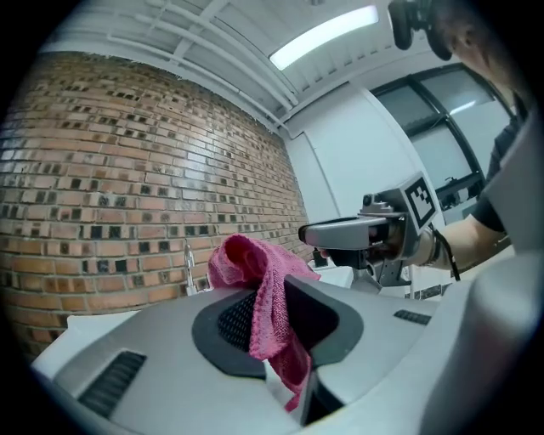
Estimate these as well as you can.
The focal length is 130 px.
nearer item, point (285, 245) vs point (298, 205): point (285, 245)
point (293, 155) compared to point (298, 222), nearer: point (298, 222)
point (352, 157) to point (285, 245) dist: 4.2 feet
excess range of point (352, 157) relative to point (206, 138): 1.9 feet
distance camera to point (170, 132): 1.7 feet
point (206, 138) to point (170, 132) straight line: 0.8 feet
